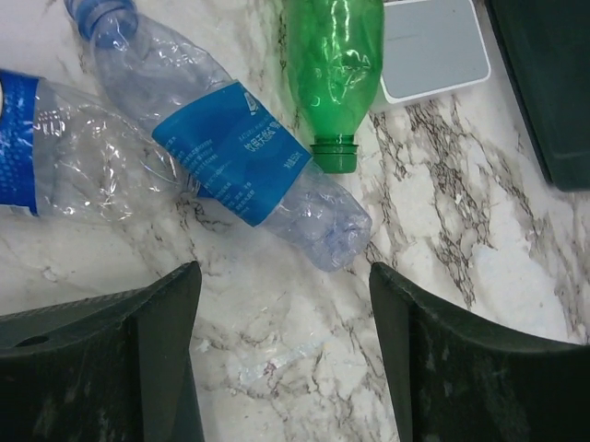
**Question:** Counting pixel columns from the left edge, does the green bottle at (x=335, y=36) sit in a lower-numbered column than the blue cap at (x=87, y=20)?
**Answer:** No.

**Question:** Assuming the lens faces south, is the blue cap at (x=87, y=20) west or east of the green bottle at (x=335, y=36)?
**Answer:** East.

